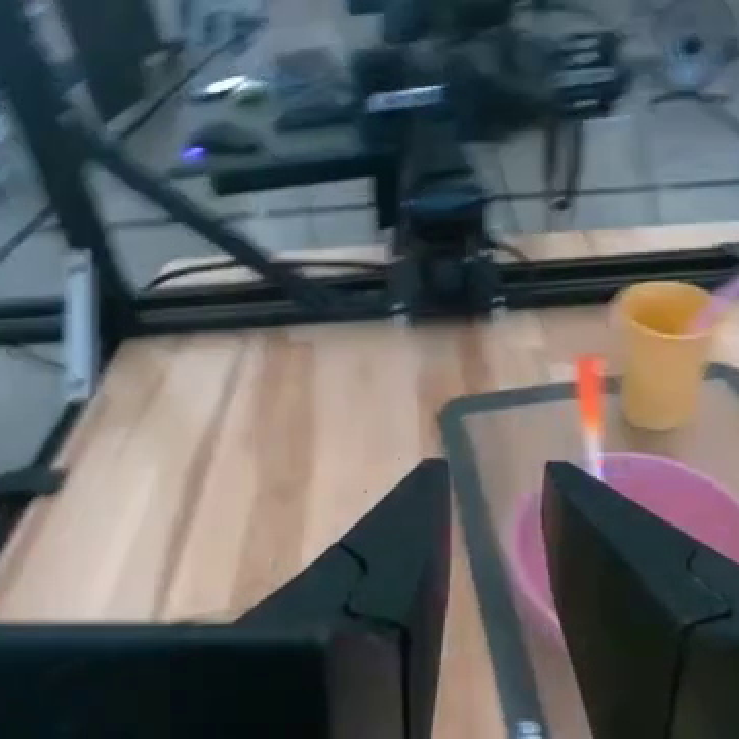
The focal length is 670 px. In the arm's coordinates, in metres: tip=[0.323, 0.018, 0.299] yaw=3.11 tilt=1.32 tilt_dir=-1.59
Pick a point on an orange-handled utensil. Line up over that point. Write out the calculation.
Orange-handled utensil: pixel (590, 386)
Going straight down, the gripper lands: below the picture
Gap right in the picture ≈ 0.084 m
Gap up in the picture ≈ 0.290 m
Picture right, in the arm's axes = (cos(yaw), sin(yaw)) = (cos(3.11), sin(3.11)) = (-1.000, 0.032)
Picture up, in the arm's axes = (-sin(yaw), cos(yaw)) = (-0.032, -1.000)
Move = gap right × picture right + gap up × picture up = 0.084 × (-1.000, 0.032) + 0.290 × (-0.032, -1.000) = (-0.093, -0.287) m
Goal = tip + move = (0.323, 0.018) + (-0.093, -0.287) = (0.230, -0.269) m
Length of the move = √((-0.093)² + (-0.287)²) = 0.302 m
Lined up to begin with (within 0.02 m)? 0.302 ≥ 0.02, so no
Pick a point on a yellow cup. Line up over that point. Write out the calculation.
Yellow cup: pixel (662, 354)
Going straight down, the gripper lands: below the picture
Gap right in the picture ≈ 0.151 m
Gap up in the picture ≈ 0.349 m
Picture right, in the arm's axes = (cos(yaw), sin(yaw)) = (cos(3.11), sin(3.11)) = (-1.000, 0.032)
Picture up, in the arm's axes = (-sin(yaw), cos(yaw)) = (-0.032, -1.000)
Move = gap right × picture right + gap up × picture up = 0.151 × (-1.000, 0.032) + 0.349 × (-0.032, -1.000) = (-0.162, -0.344) m
Goal = tip + move = (0.323, 0.018) + (-0.162, -0.344) = (0.161, -0.326) m
Length of the move = √((-0.162)² + (-0.344)²) = 0.380 m
Lined up to begin with (within 0.02 m)? 0.380 ≥ 0.02, so no
